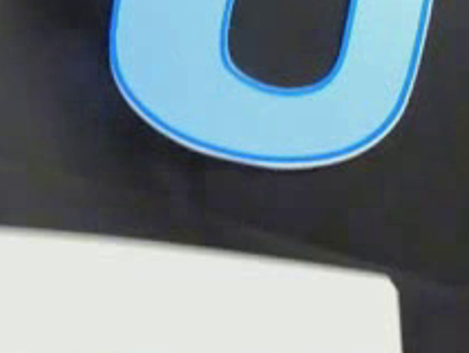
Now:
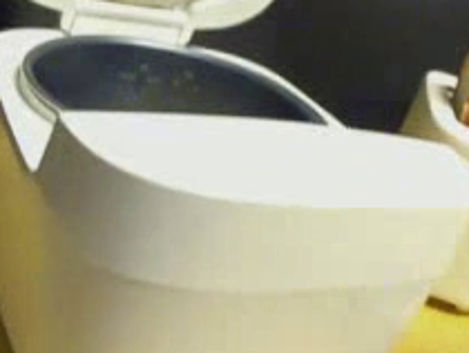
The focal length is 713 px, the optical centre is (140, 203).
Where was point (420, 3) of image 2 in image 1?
[447, 323]
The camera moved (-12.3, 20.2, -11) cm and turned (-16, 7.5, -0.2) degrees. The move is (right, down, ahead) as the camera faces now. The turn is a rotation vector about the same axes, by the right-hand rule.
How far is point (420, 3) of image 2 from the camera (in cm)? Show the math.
Same point in image 1: (447, 323)
Lens distortion: too large to triangulate
Depth ~ 73.8 cm
